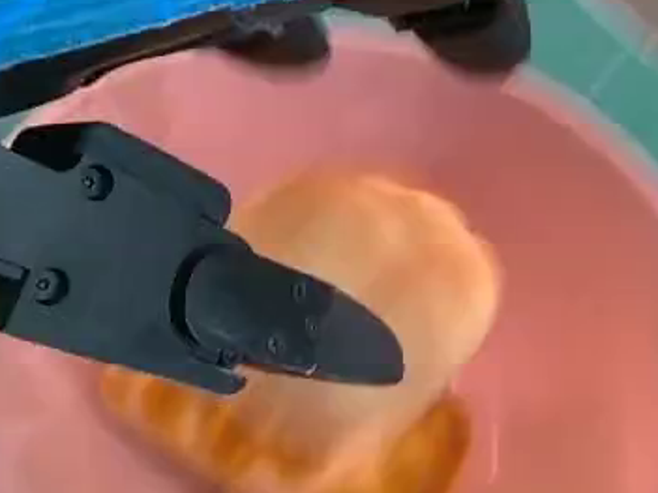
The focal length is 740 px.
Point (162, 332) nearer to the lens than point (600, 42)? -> Yes.
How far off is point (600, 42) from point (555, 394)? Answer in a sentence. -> A string stretched from point (555, 394) to point (600, 42) would measure 25.7 centimetres.
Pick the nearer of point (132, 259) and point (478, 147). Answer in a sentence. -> Of point (132, 259) and point (478, 147), the lower depth value goes to point (132, 259).
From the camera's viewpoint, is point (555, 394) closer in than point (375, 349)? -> No.
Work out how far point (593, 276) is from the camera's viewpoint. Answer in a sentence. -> Along the camera's viewing axis, point (593, 276) is 22.8 centimetres out.
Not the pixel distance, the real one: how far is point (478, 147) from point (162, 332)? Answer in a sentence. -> distance from point (478, 147) to point (162, 332) is roughly 18.0 centimetres
